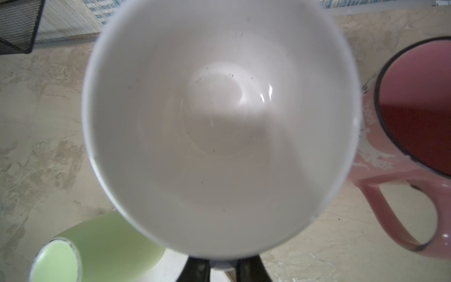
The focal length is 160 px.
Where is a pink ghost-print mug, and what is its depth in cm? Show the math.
Pixel: (397, 161)
Edge pixels: (399, 51), (399, 244)
Size in pixels = 244 − 51 = 193 px
True size ≈ 12.7 cm
Depth = focal length × true size ÷ size in pixels = 160 × 12.7 ÷ 193 = 10.5 cm
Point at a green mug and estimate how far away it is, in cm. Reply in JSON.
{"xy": [101, 251], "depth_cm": 14.1}
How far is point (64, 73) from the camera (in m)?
0.357
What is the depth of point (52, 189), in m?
0.288
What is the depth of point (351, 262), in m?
0.177
